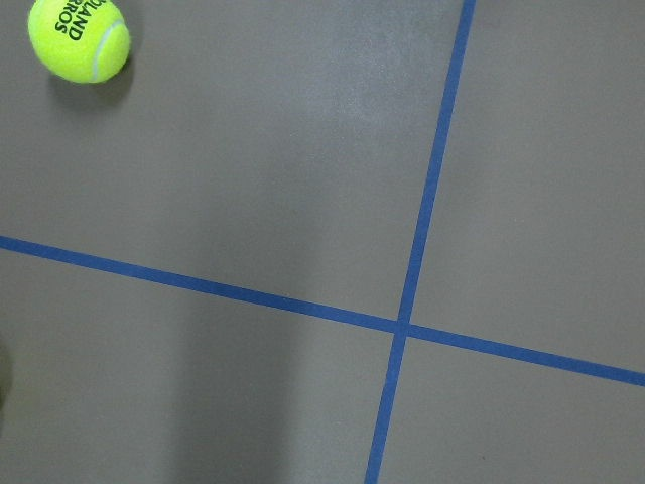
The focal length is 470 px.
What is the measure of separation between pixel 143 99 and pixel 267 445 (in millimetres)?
297

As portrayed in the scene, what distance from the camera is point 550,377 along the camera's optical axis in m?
0.367

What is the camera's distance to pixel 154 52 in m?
0.387

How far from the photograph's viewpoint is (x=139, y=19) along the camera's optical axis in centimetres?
38.9

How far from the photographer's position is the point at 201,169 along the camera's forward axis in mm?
379

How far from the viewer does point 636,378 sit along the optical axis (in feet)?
1.202

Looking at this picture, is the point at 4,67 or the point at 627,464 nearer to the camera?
the point at 627,464

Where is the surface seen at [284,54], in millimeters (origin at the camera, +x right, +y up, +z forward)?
(-32, 154, 387)

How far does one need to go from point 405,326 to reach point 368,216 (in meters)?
0.093

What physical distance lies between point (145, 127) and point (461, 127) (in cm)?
25.9

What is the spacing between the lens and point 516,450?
0.362 meters

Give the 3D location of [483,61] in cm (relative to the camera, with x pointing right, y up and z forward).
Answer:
(13.3, 14.9, 38.6)

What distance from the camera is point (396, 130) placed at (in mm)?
382

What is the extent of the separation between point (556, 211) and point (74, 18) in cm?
39.2

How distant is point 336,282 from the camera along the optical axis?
37.2 centimetres

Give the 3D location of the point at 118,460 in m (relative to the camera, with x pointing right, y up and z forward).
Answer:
(-0.159, -0.172, 0.362)

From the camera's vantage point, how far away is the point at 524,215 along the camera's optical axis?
37.6 centimetres

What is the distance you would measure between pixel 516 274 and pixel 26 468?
0.415 m

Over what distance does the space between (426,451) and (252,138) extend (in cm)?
28.5
